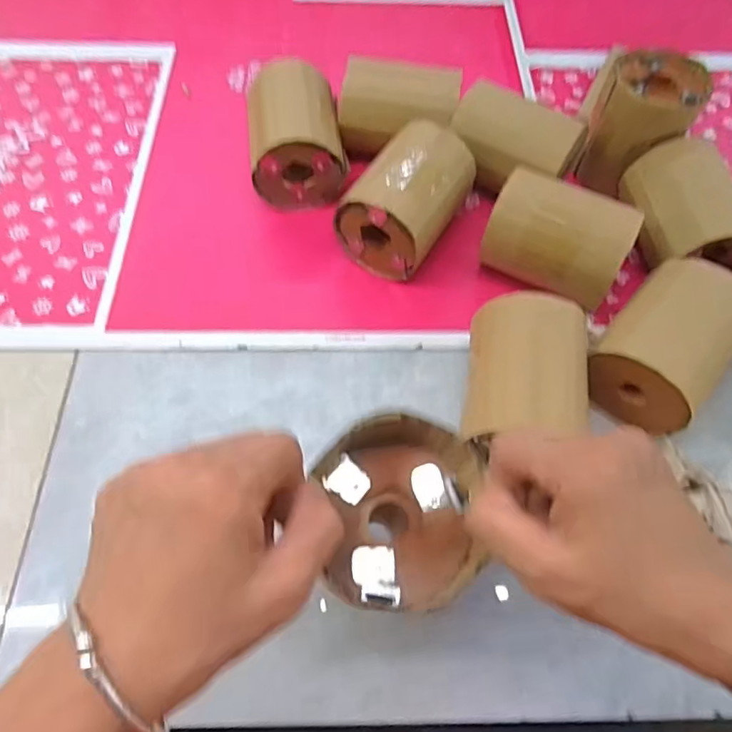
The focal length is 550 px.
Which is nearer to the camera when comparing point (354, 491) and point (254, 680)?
point (354, 491)

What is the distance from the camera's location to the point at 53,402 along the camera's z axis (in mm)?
439

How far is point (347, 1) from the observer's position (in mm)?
733

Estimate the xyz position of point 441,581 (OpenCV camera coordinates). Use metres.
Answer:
(0.036, 0.102, 0.258)

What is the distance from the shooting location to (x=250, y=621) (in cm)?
18.4

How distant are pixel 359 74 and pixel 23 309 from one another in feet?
1.22

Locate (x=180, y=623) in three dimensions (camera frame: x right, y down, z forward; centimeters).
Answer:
(-5.9, 8.2, 17.4)

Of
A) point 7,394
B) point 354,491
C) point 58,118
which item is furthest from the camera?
point 58,118

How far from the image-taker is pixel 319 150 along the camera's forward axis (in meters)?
0.48

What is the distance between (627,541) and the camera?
18.8 cm

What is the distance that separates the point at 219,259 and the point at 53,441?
21.3 centimetres

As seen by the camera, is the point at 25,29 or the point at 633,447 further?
the point at 25,29

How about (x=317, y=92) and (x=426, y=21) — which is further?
(x=426, y=21)

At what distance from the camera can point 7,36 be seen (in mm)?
682

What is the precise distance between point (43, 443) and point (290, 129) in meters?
0.33

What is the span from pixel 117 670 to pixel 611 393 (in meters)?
0.38

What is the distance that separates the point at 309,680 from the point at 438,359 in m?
0.25

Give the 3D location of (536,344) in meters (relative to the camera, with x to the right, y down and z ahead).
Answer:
(0.116, -0.014, 0.374)

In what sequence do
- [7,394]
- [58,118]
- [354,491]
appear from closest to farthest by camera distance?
[354,491] < [7,394] < [58,118]

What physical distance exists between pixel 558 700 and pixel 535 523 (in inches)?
8.47

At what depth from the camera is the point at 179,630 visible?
6.83 inches

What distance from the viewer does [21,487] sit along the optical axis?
1.334ft

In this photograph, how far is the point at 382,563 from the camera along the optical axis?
0.26m
